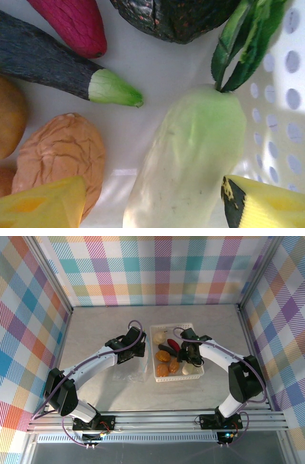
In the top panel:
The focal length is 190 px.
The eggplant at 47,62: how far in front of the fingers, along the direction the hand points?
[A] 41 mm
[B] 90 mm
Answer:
A
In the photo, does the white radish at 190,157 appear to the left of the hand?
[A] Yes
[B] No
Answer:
B
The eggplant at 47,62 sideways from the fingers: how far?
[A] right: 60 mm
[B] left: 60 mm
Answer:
B
